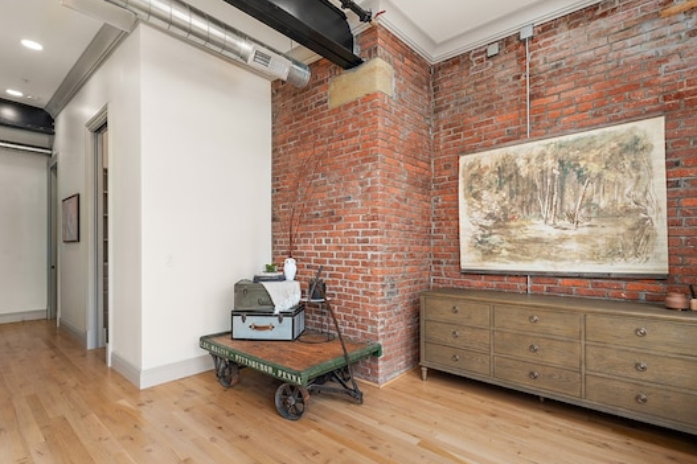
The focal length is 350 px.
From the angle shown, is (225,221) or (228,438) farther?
(225,221)

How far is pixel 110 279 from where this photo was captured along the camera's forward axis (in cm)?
365

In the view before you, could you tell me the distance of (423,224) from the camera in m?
3.69

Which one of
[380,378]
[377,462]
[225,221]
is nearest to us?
[377,462]

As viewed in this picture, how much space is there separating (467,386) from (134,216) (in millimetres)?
3408

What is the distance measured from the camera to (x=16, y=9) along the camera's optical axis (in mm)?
3412

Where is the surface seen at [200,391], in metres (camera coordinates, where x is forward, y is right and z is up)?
(2.98, -1.27, -1.39)

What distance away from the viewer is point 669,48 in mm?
2528

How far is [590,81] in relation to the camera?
285cm

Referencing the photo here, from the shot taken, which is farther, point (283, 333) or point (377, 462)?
point (283, 333)

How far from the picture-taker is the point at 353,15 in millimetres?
3189

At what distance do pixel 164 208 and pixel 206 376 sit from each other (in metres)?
1.65

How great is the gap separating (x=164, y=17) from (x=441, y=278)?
329 cm

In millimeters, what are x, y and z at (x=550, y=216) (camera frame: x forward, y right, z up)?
(2957, 1779, 134)

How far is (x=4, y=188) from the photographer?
5.84 meters

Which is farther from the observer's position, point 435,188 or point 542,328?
point 435,188

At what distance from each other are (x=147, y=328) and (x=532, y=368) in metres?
3.27

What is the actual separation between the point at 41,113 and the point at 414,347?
682 centimetres

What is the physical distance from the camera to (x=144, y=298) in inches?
124

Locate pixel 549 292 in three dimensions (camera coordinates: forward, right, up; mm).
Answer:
(2950, 1782, -541)

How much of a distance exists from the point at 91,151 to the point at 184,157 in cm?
188

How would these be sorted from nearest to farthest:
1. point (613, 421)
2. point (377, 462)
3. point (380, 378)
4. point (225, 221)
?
point (377, 462) → point (613, 421) → point (380, 378) → point (225, 221)

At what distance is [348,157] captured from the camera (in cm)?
337
